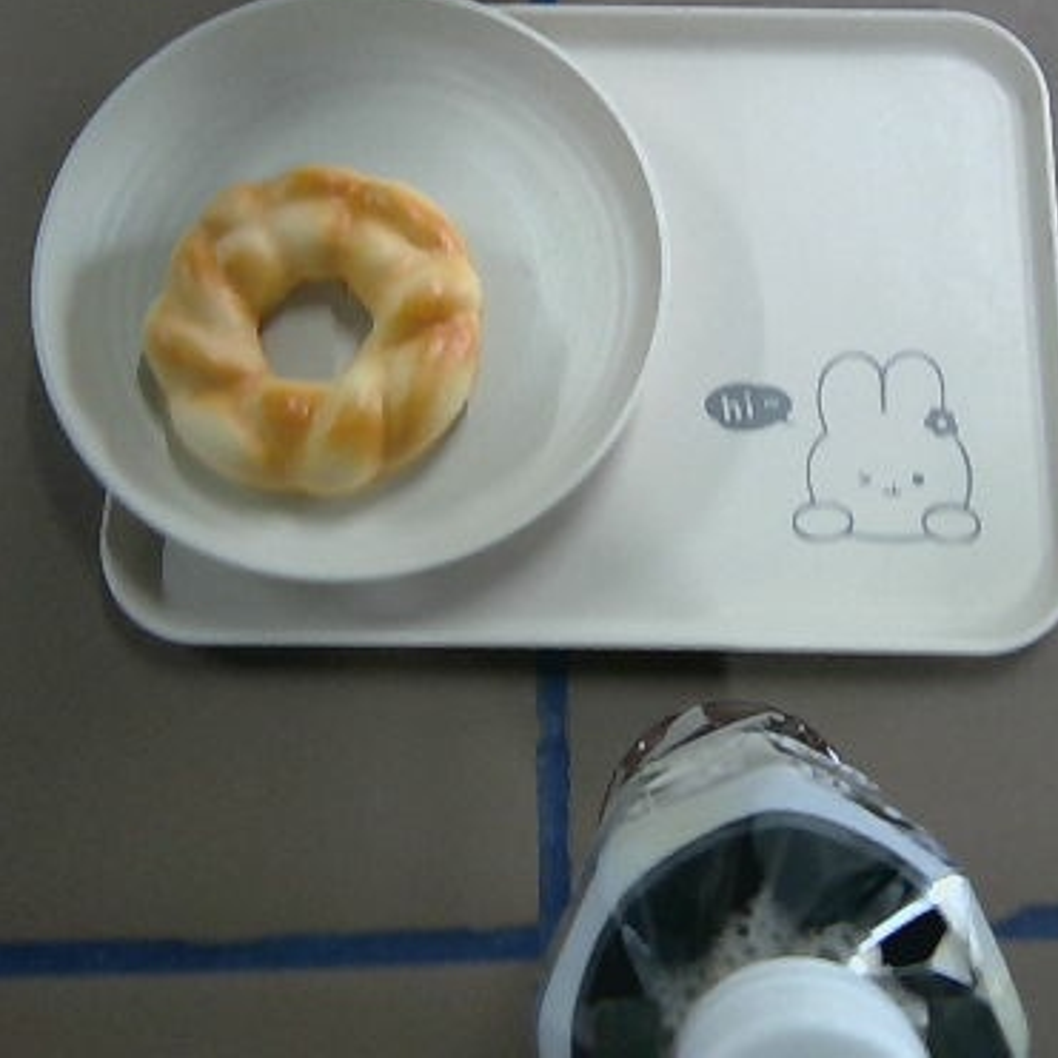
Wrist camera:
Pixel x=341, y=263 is three centimetres above the table.
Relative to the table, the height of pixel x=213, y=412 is four centimetres.
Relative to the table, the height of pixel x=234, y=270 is four centimetres.
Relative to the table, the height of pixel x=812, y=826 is twenty-three centimetres.
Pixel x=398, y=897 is zero centimetres above the table.
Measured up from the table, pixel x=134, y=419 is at two centimetres.
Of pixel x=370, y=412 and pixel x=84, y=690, pixel x=370, y=412 is higher.
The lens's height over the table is forty-two centimetres.
